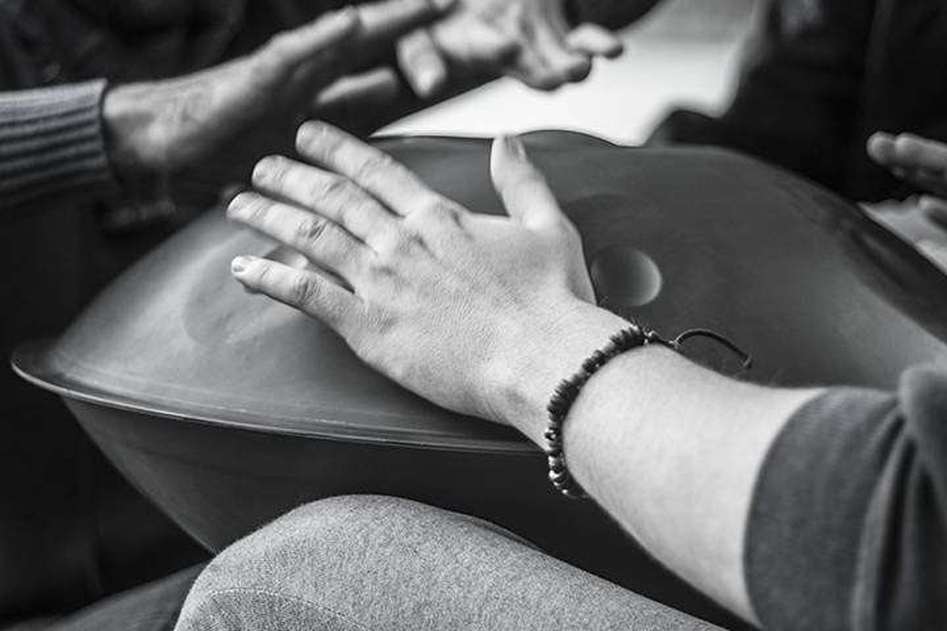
The beaded bracelet located at x=583, y=377, length end to end, in cm?
About 7.5 centimetres.
How far is the beaded bracelet located at x=583, y=377 from me, looking through this camera, in cm?
About 67.6 centimetres.
